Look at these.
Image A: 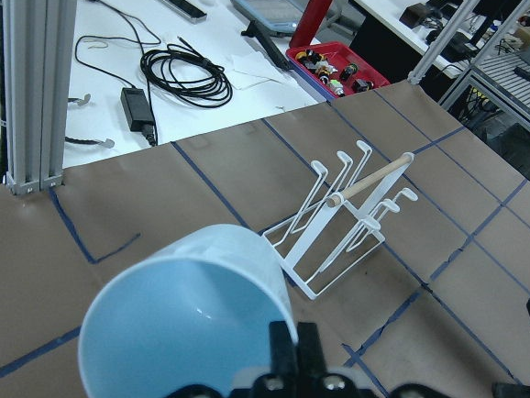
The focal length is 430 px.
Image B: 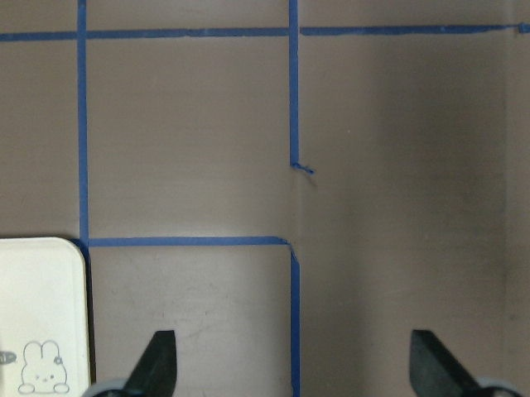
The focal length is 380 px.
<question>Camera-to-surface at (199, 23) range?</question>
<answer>Somewhere near 43.3 centimeters.</answer>
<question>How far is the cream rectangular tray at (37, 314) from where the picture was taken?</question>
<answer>Around 43.9 centimeters.</answer>
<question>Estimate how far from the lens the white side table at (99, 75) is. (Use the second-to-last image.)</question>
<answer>About 93.6 centimeters from the camera.</answer>
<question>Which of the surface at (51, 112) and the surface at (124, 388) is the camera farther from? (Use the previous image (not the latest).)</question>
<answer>Farther: the surface at (51, 112)</answer>
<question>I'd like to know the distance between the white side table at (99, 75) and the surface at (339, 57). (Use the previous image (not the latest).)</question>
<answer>They're about 81.9 centimeters apart.</answer>
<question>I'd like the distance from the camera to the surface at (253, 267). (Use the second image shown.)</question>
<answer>I'd estimate 43.6 centimeters.</answer>
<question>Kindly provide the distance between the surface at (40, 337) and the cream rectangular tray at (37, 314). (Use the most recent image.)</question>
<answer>Around 2.7 centimeters.</answer>
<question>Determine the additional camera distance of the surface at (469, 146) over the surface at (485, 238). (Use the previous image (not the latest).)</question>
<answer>by 28.8 centimeters</answer>
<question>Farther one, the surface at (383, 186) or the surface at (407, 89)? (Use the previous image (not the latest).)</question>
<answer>It would be the surface at (407, 89).</answer>
